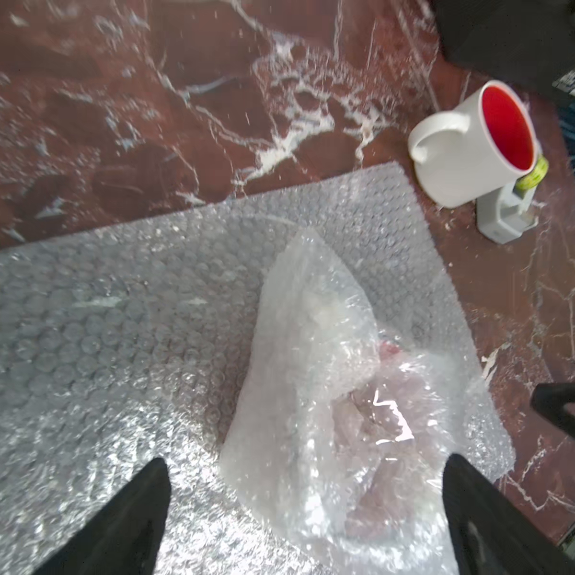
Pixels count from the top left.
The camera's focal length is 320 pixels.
If the bubble wrap at (43, 364) were shoved to the left across the picture, would it head toward the edge or the middle? -> the edge
Which way, left or right, should a helper shove the white mug, as seen by the camera, so the gap between it and the gripper shrinks? -> left
Is the statement 'the white mug is to the left of the gripper, as the camera sees it' true or false? -> false
